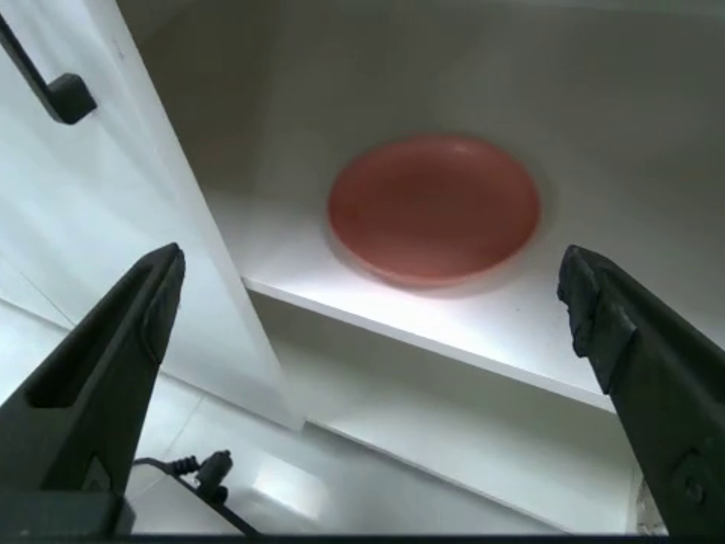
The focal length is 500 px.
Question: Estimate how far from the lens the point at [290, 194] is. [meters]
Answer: ~0.409 metres

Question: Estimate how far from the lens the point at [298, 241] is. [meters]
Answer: ~0.381 metres

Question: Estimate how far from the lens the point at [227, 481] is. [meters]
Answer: ~0.660 metres

